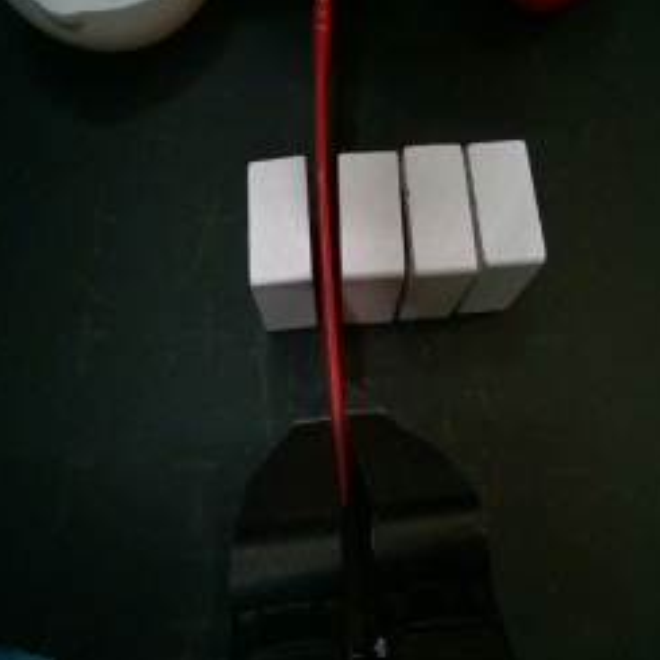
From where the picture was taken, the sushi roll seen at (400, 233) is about 5.5 inches away.
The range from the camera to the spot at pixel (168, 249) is 7.1 inches.
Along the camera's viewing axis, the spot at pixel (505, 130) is 7.6 inches out.
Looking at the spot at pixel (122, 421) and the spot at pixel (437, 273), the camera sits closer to the spot at pixel (437, 273).
